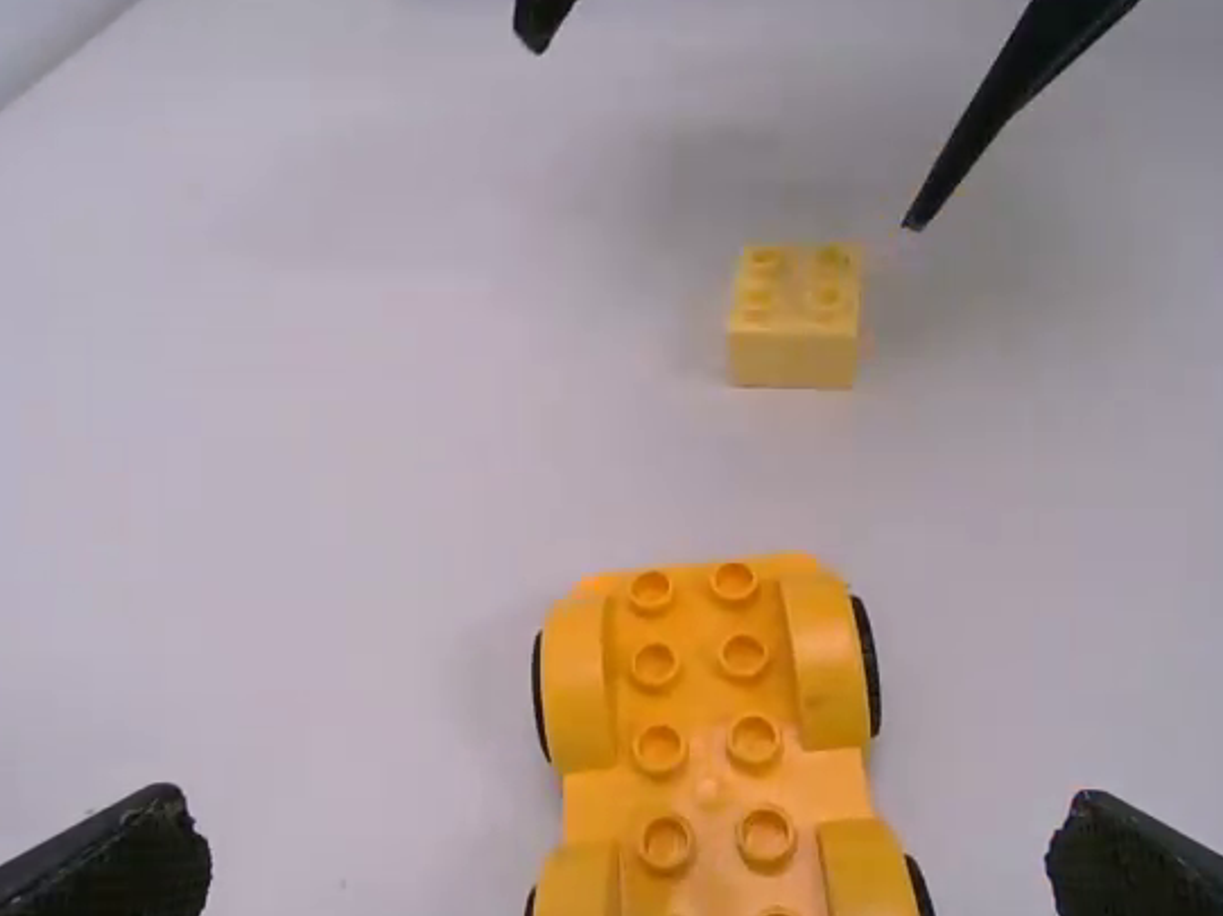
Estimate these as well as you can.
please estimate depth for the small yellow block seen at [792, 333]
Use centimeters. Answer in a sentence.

The estimated depth of the small yellow block seen at [792, 333] from the camera is 21.6 centimeters.

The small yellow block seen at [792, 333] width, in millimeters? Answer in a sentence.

In reality, the small yellow block seen at [792, 333] is 31 millimeters wide.

